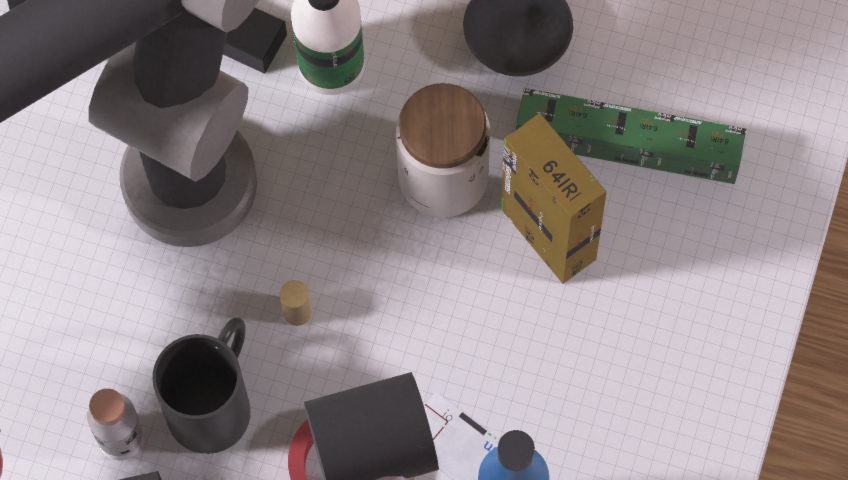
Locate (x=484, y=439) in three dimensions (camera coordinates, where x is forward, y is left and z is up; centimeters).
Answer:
(232.9, -5.4, -17.9)

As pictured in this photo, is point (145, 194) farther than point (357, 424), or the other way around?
point (145, 194)

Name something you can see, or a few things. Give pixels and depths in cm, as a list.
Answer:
- bottle [115, 424]: 224.5 cm
- jar [443, 150]: 228.1 cm

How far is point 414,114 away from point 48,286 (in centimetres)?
38.2

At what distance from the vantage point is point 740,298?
2372 millimetres

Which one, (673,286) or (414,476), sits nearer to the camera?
(414,476)

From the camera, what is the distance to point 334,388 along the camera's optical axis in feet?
7.703

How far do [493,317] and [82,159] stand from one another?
1.360 feet

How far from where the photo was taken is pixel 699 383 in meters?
2.345

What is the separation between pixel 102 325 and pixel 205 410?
127 millimetres

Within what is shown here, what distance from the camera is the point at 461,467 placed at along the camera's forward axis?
2.320 m

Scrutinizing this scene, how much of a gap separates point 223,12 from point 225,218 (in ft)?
1.122

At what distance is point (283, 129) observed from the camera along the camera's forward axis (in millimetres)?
2435

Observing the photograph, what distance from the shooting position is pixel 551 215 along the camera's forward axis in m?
2.263

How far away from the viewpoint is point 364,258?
7.841 ft

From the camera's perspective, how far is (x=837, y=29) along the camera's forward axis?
246.3cm

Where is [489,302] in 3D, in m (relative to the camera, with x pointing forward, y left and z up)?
(2.374, -0.060, -0.057)
